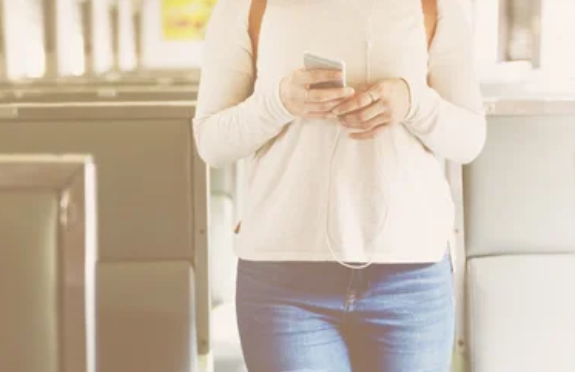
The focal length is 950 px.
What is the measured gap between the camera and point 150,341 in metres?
2.59

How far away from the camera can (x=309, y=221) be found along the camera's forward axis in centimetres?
155

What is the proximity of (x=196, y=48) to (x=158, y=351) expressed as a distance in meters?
24.5

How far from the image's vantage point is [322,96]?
4.79ft

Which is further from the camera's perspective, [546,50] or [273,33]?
[546,50]

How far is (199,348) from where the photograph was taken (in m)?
2.75

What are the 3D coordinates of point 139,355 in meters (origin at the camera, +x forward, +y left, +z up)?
(2.59, 0.40, -0.46)

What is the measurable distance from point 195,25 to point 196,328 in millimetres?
24184

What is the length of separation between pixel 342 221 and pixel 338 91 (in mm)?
214

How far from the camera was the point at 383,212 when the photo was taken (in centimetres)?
154

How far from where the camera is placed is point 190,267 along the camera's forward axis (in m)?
2.69

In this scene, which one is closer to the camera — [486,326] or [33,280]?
[33,280]

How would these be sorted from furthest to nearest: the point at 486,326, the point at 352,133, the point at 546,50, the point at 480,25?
the point at 480,25
the point at 546,50
the point at 486,326
the point at 352,133

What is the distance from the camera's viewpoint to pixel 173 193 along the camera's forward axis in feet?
8.88

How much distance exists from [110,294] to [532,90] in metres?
2.53

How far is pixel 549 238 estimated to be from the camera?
2670 millimetres

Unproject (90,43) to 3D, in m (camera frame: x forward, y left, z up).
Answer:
(20.19, 4.22, 3.03)

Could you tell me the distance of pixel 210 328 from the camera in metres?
2.76

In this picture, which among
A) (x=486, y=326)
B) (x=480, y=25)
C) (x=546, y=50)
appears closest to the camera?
(x=486, y=326)

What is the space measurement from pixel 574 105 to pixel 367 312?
4.58ft

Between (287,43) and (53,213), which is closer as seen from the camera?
(53,213)

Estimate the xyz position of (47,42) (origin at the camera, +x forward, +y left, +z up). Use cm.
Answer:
(1679, 428, 255)

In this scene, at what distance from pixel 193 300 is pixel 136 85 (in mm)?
3639
